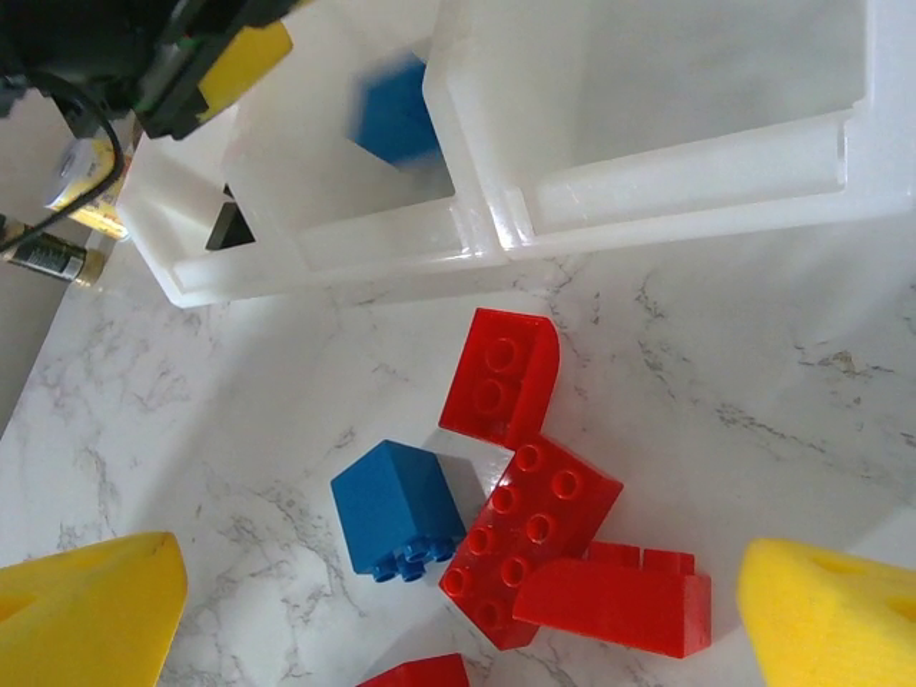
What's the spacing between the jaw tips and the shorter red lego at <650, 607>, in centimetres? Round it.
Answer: About 8 cm straight-line.
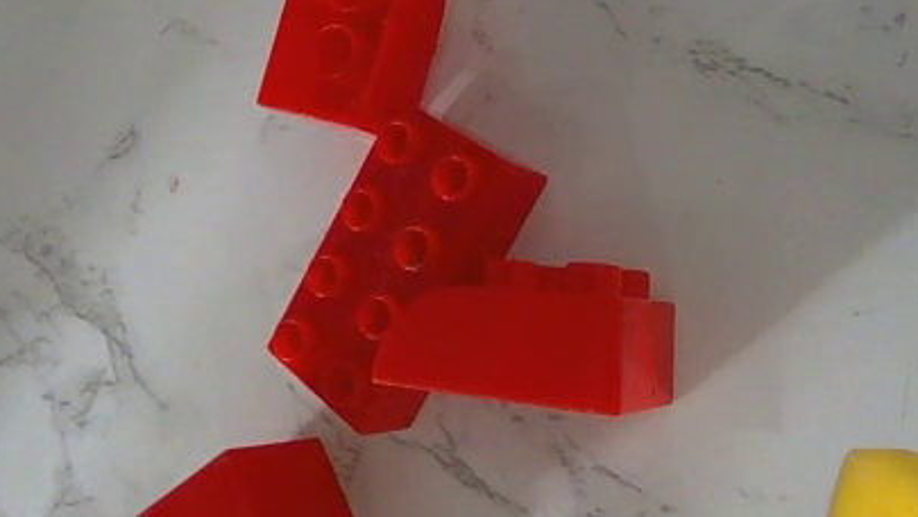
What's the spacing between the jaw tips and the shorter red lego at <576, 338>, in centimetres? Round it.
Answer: About 6 cm straight-line.
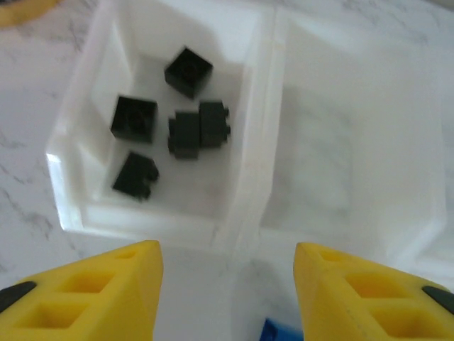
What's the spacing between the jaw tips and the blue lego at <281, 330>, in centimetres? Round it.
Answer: About 14 cm straight-line.
